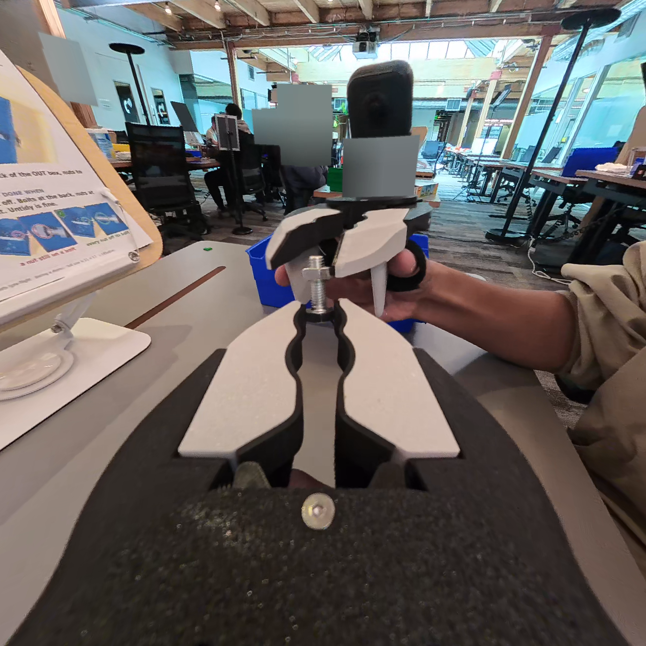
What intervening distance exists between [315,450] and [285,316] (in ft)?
0.65

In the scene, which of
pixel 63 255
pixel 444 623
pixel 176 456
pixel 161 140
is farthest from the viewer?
pixel 161 140

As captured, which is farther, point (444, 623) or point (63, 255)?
point (63, 255)

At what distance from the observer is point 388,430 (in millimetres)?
67

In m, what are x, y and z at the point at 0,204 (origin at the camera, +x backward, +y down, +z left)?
(-0.243, -0.106, 0.289)

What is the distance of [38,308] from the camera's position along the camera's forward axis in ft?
0.79

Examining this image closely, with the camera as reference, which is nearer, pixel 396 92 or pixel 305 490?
pixel 305 490

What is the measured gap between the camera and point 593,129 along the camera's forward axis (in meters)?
4.22

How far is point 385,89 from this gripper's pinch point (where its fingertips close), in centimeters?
15.8

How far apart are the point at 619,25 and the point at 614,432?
292.34 inches

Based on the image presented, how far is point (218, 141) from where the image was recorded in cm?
280.7

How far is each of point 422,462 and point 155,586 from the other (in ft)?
0.17

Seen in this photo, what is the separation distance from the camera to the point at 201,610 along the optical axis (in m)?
0.04

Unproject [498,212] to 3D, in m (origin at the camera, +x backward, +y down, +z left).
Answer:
(-4.567, -1.862, -2.957)

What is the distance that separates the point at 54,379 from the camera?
0.32 meters

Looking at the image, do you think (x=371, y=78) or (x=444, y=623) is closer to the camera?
(x=444, y=623)

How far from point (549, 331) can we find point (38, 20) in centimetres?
727.5

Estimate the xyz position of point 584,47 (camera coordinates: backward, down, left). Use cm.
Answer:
(-478.0, -485.7, -461.4)

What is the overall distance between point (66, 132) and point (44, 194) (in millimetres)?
96

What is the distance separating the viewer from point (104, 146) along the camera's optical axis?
2165mm

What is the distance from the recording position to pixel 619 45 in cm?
408.2

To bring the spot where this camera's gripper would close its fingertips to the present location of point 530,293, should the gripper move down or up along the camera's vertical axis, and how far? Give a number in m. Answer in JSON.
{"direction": "up", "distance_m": 0.026}

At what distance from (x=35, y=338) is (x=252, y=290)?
320 millimetres

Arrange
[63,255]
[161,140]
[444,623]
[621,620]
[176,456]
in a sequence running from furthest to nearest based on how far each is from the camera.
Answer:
1. [161,140]
2. [63,255]
3. [621,620]
4. [176,456]
5. [444,623]

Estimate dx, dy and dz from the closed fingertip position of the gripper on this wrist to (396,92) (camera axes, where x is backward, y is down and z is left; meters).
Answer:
(-0.038, -0.145, -0.051)

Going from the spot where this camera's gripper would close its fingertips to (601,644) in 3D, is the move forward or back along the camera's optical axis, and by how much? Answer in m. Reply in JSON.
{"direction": "back", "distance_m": 0.105}

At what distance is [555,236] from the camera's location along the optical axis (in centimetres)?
338.0
